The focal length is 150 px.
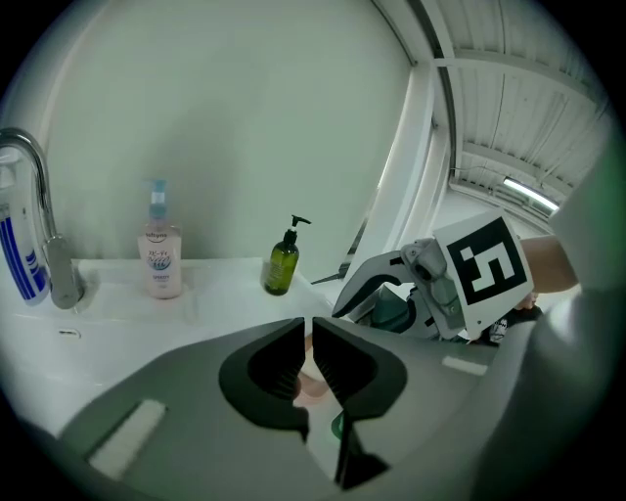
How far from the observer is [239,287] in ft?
1.012

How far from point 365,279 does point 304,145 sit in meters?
0.559

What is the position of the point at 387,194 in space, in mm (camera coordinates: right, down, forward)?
(576, -387, 968)

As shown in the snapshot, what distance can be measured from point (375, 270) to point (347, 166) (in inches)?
28.54

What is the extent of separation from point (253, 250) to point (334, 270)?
691 millimetres

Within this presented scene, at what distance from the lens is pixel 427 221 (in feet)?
7.012

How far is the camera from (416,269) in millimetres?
118

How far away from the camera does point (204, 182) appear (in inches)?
14.16

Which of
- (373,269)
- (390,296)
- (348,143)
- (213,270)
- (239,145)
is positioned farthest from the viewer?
(390,296)

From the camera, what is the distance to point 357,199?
0.892 meters

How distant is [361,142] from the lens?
27.00 inches

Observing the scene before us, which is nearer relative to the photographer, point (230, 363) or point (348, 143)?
point (230, 363)

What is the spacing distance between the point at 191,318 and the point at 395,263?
31.3cm

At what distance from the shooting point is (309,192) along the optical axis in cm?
63.4

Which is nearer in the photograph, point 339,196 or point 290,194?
point 290,194

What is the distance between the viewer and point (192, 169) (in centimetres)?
32.0

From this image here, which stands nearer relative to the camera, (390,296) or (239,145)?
(239,145)

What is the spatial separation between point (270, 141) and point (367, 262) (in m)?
0.493

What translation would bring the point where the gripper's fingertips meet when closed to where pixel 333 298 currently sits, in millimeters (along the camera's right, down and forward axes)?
(155, 296, 844)

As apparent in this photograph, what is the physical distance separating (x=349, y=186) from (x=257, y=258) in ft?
2.225

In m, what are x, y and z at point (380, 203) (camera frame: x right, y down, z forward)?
(0.536, -0.328, 1.008)

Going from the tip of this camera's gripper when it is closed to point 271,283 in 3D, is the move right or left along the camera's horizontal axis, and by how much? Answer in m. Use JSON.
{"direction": "left", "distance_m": 0.092}

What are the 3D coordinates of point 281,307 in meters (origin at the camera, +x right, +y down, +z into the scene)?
(-0.060, 0.132, 0.304)

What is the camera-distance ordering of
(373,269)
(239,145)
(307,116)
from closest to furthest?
(373,269) < (239,145) < (307,116)

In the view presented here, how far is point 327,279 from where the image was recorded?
3.660 feet

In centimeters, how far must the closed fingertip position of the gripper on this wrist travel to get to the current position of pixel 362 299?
8.9

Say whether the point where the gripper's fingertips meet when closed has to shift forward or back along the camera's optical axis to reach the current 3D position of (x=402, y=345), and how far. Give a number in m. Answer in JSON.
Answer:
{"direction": "back", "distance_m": 0.053}
